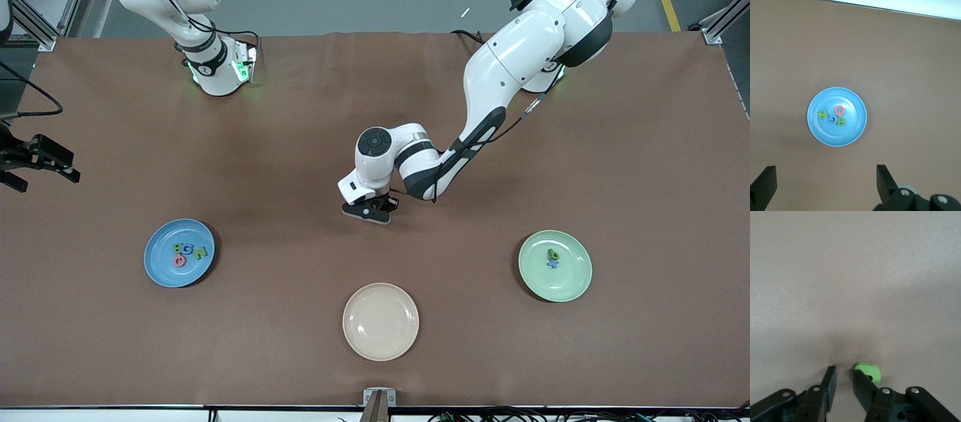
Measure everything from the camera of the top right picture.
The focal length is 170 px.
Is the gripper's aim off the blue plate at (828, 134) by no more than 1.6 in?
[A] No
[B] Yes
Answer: A
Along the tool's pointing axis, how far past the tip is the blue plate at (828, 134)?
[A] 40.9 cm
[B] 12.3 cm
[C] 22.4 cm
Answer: A
